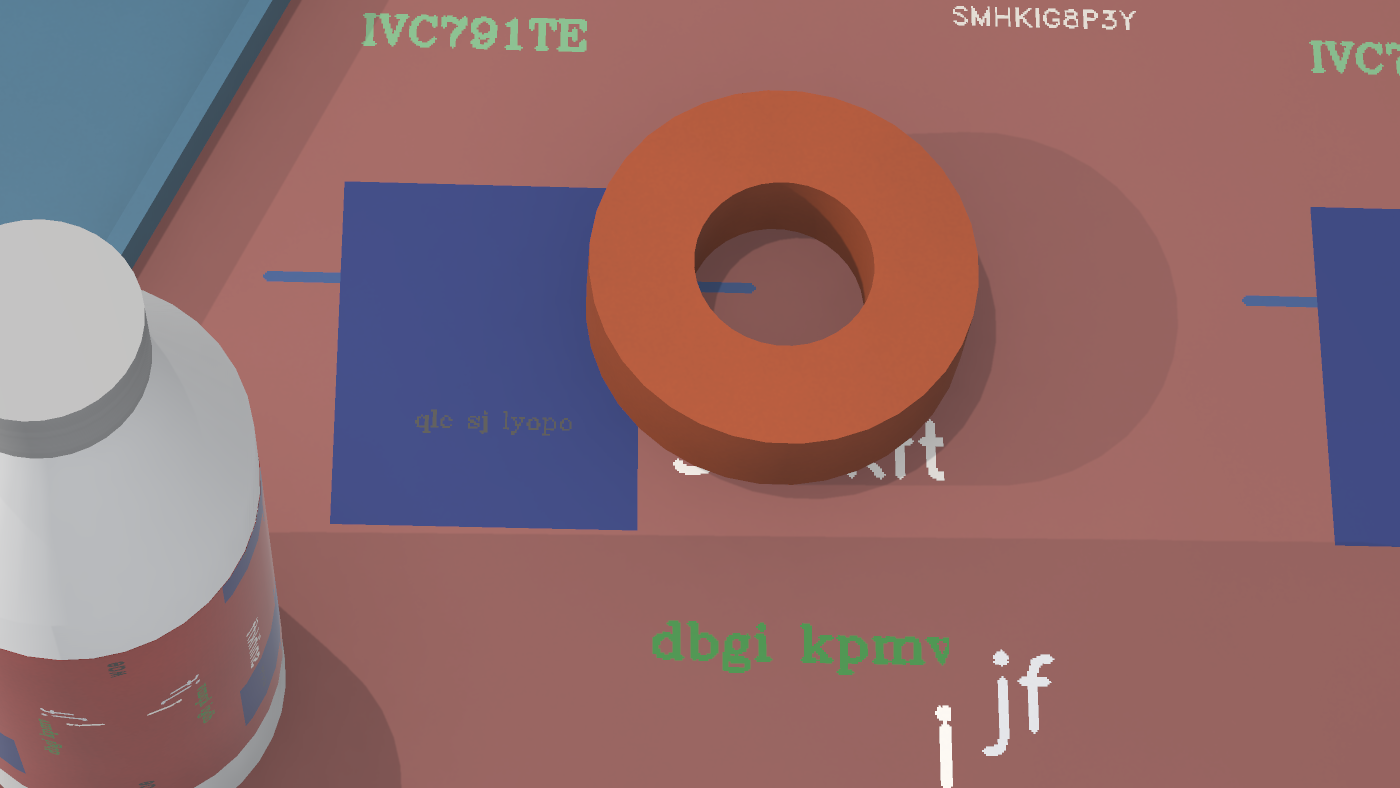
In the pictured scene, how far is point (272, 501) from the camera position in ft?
2.13

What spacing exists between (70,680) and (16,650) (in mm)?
12

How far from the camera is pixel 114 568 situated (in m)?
0.53

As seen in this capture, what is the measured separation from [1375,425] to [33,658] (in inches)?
10.05

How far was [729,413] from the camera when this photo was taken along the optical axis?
64.2 cm

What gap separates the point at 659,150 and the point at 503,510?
0.230 ft

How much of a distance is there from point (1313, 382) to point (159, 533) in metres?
0.24

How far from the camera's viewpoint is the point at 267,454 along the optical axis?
0.65 meters

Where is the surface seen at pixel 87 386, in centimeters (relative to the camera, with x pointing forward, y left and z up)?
(49.6, 8.2, 0.1)

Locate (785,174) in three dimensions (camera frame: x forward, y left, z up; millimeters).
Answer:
(661, -15, 39)

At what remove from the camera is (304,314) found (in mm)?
665

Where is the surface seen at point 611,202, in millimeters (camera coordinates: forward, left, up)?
(657, 16, 34)

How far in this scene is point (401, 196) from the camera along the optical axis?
0.68 metres

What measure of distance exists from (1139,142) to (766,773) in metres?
0.14

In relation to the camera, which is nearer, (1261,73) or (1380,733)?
(1380,733)

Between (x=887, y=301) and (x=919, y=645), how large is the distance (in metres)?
0.06

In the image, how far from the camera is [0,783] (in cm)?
62.7

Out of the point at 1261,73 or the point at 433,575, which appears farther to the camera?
the point at 1261,73

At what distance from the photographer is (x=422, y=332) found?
66.5 cm

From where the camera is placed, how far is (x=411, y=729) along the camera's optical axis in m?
0.64
